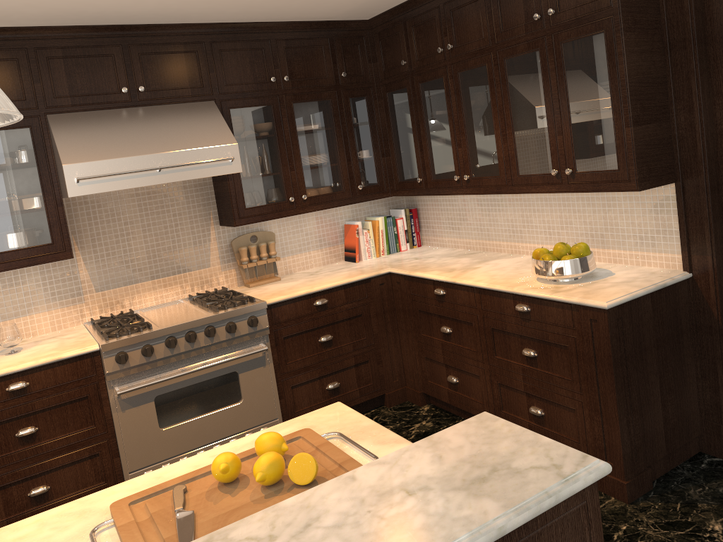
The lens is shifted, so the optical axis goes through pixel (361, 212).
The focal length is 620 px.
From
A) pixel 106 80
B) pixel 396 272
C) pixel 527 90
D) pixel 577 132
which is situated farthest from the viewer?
pixel 396 272

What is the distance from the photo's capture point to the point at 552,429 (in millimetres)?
3098

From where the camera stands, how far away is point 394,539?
0.97 meters

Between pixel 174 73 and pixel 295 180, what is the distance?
100 cm

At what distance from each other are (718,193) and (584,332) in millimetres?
896

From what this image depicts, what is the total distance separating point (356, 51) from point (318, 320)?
6.14ft

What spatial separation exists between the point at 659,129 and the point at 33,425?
10.9 ft

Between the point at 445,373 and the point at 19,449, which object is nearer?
the point at 19,449

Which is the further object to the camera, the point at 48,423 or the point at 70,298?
the point at 70,298

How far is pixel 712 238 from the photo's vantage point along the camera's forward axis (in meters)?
2.85

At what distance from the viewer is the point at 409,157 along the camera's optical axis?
4.25 m

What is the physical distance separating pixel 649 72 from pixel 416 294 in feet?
6.09

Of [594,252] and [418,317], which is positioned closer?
[594,252]

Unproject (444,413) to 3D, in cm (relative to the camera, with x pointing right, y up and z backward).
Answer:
(52, -126, -391)

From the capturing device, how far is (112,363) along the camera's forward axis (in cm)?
319

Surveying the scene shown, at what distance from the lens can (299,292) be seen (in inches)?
149

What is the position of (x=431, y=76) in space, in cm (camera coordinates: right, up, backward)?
(43, 85, -390)

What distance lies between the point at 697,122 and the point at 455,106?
136 cm

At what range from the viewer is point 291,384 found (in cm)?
376

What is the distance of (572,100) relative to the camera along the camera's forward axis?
301 cm

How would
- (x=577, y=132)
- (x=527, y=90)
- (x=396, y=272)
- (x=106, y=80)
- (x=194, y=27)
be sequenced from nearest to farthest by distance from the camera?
(x=577, y=132)
(x=527, y=90)
(x=106, y=80)
(x=194, y=27)
(x=396, y=272)

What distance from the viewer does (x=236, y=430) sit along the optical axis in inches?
141

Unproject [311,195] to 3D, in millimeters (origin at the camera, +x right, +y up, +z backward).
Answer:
(-337, 114, -4165)
